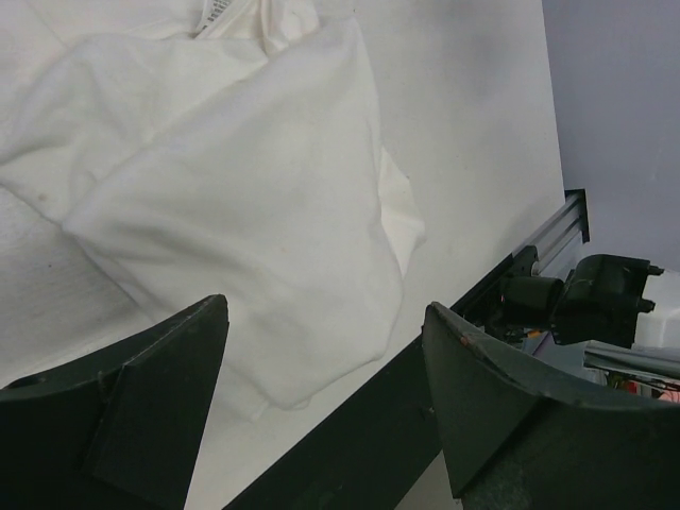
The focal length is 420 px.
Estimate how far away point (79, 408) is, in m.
0.067
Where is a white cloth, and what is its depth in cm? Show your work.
Pixel: (218, 162)
Edges: (152, 22), (276, 404)
Apparent size = sqrt((276 - 152)^2 + (404 - 22)^2) = 402 px
Physical size: about 23.3 cm
Depth = focal length * physical size / apparent size = 420 * 23.3 / 402 = 24.3 cm
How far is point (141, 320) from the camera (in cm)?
23.0
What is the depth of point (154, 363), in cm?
9.3
